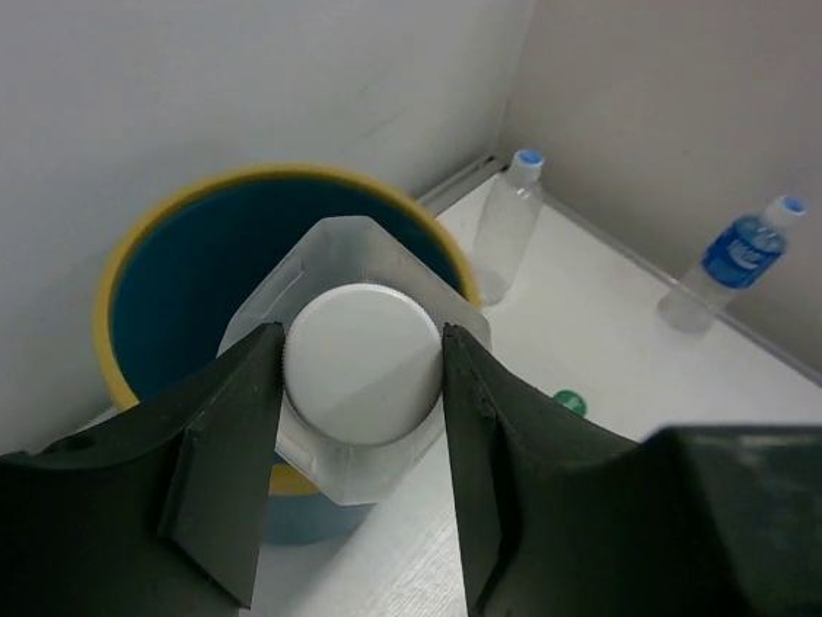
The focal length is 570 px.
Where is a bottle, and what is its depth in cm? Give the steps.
Location: (749, 245)
Edges: (671, 324), (797, 198)
Span in pixels = √((797 - 671)² + (324 - 198)²) = 178 px
Actual span ≈ 21.2 cm
Depth = focal length · actual span / span in pixels = 570 · 21.2 / 178 = 67.9 cm
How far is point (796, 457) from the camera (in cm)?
3.2
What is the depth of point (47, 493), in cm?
4.6
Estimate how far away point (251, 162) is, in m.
0.569
